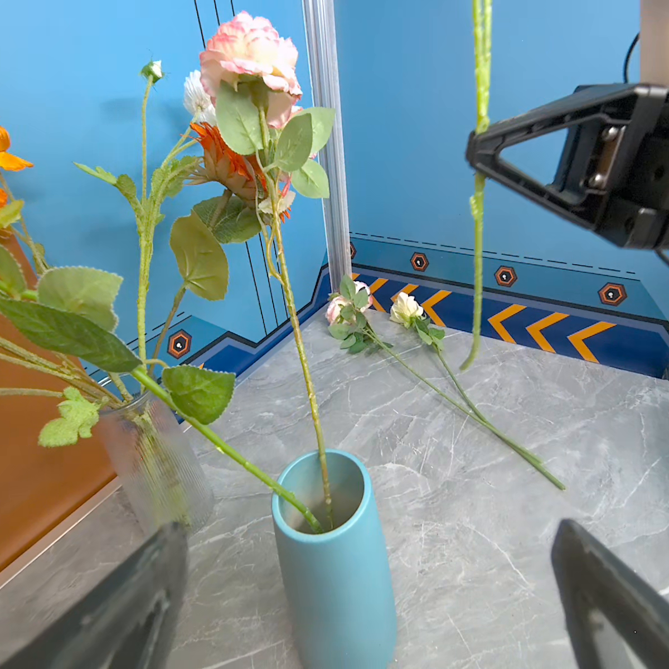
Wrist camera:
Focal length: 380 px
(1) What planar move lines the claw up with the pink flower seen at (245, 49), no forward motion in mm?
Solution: left 84 mm, up 132 mm
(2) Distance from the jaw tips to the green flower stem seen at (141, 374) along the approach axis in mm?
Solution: 114 mm
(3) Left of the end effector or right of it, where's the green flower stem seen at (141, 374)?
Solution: left
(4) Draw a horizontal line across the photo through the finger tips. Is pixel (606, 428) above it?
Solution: yes
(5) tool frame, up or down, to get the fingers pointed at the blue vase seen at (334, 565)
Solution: down
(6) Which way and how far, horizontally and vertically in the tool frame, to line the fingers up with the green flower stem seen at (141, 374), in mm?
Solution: left 125 mm, down 27 mm
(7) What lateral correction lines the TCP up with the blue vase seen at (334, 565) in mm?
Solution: left 23 mm
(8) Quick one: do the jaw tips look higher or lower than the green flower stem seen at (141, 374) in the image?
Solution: lower
